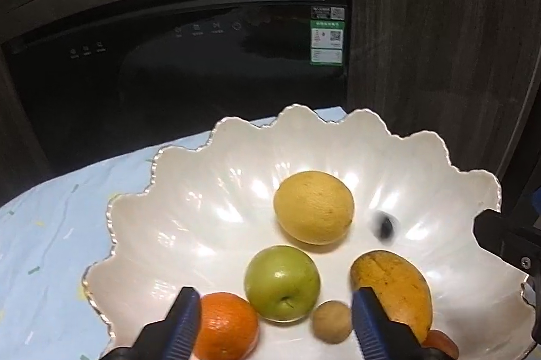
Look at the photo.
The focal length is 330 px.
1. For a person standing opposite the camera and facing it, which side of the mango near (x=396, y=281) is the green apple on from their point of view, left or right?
right
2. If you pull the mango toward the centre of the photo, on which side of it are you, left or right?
left
